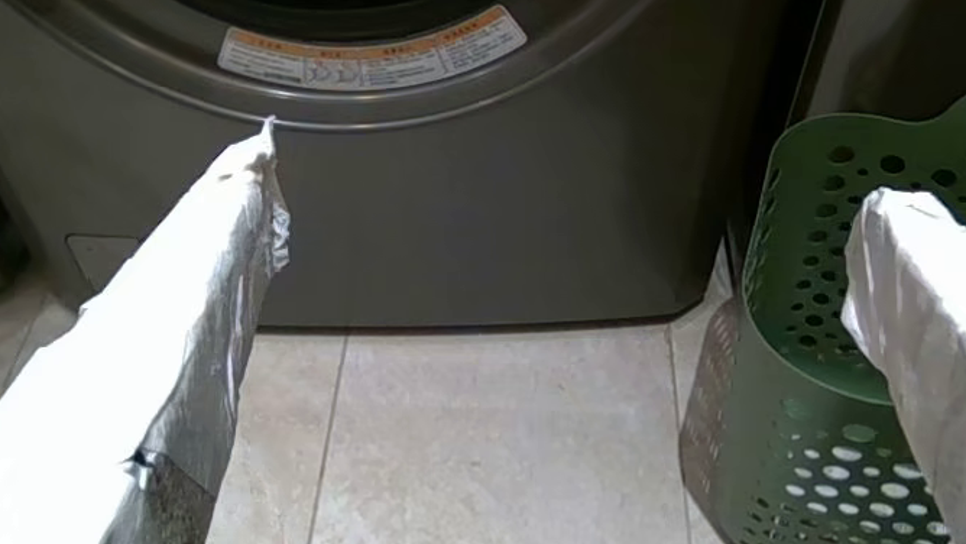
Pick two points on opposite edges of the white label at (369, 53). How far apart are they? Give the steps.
Physical size ≈ 24.5 cm
Edges: (219, 66), (525, 41)
Size in pixels = √((525 − 219)² + (66 − 41)²) = 307 px
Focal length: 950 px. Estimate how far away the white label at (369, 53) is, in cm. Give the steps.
Depth = focal length × physical size ÷ size in pixels = 950 × 24.5 ÷ 307 = 75.8 cm
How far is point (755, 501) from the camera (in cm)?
73.2
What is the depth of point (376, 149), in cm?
78.8
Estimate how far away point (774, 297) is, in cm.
87.0
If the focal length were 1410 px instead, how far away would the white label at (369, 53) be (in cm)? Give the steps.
Depth = focal length × physical size ÷ size in pixels = 1410 × 24.5 ÷ 307 = 112.5 cm
